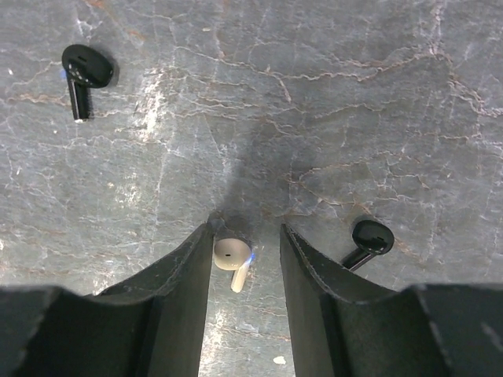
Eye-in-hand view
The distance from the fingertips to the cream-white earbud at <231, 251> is 1.3cm.
